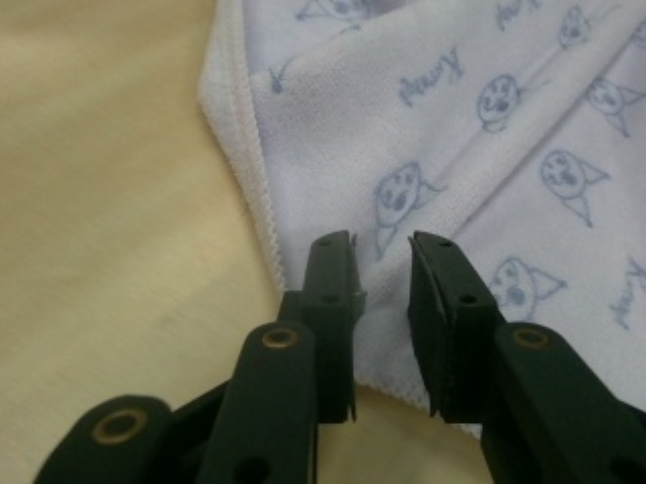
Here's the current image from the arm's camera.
Need depth of the surface at (110, 333) from the camera. [cm] Tell me briefly. -> Depth: 10.7 centimetres.
Of the surface at (574, 35) and the surface at (469, 136), which sits deeper in the scene? Answer in a sentence. -> The surface at (574, 35) is further.
What is the distance between the camera and the surface at (618, 361) in cm? Tell me briefly. -> Close to 12.9 centimetres.
